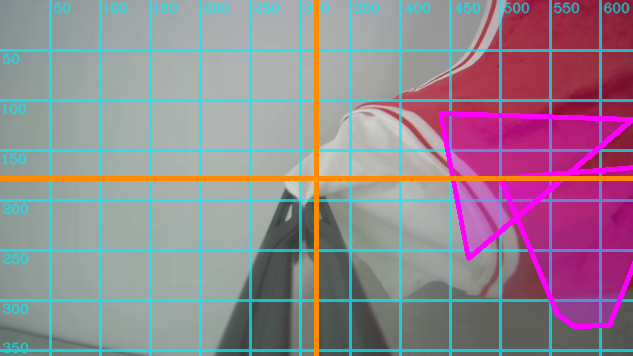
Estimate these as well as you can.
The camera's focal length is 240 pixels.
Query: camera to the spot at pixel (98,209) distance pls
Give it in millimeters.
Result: 341
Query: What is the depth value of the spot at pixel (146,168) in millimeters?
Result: 337
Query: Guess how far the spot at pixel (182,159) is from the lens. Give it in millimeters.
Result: 348
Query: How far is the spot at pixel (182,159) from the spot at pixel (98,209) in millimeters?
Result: 143
